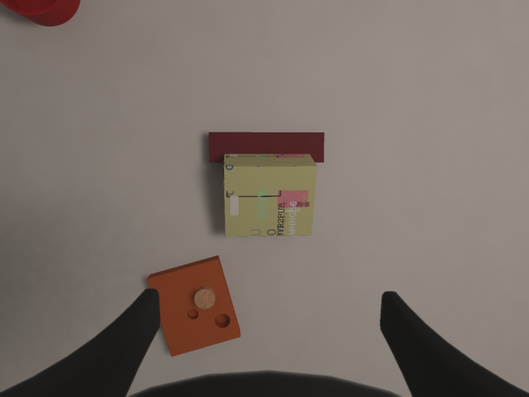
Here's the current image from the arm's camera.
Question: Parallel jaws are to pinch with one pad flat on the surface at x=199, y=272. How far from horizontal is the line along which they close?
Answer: About 90 deg

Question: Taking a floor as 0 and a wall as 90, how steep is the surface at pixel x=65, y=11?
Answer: About 87 deg

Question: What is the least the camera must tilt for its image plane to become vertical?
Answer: About 82 deg

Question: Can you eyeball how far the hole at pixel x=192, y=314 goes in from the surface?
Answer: About 0.9 centimetres

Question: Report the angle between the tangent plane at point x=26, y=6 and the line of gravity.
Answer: About 90 deg

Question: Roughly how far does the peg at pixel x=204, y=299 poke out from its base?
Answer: About 1.2 centimetres

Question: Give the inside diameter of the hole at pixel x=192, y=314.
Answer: About 1.4 centimetres

